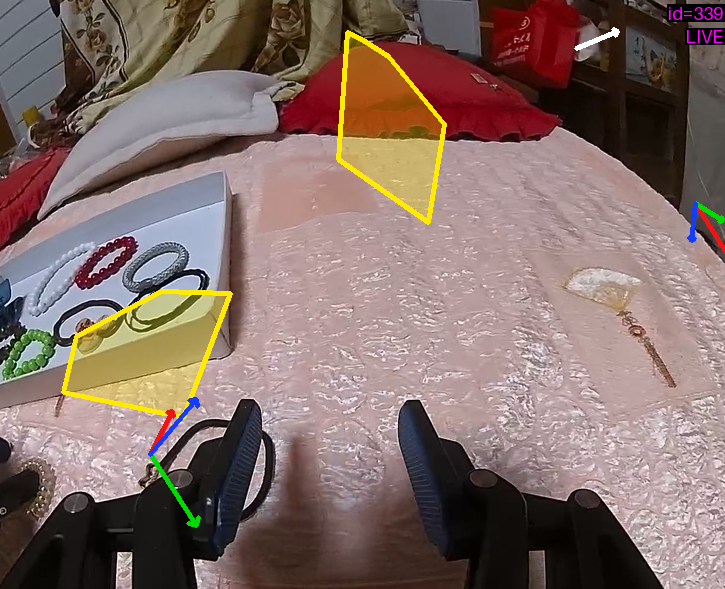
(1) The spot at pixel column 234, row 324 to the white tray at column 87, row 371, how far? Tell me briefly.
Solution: Around 10.1 cm, point to point.
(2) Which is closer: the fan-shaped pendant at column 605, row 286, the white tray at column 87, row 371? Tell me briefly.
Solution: That's the white tray.
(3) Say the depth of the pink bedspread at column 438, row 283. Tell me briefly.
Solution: The camera is 22.2 cm from the pink bedspread at column 438, row 283.
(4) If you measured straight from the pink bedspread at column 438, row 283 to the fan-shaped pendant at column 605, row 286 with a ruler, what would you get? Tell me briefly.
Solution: Somewhere around 12.3 cm.
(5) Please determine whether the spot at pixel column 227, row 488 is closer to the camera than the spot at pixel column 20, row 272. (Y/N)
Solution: Y.
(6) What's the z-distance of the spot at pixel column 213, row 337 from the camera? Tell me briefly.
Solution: Approximately 18.4 cm.
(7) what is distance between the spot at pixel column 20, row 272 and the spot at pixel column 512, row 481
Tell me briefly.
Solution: 51.6 cm
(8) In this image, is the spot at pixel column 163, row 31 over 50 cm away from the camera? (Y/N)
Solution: Y.
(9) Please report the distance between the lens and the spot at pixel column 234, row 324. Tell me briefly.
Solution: Its depth is about 21.1 cm.
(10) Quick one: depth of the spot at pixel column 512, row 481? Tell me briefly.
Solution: Close to 13.1 cm.
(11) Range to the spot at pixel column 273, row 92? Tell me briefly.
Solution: Depth: 54.8 cm.
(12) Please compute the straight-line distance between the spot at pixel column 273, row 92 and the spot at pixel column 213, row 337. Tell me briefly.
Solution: Roughly 53.0 cm in a straight line.
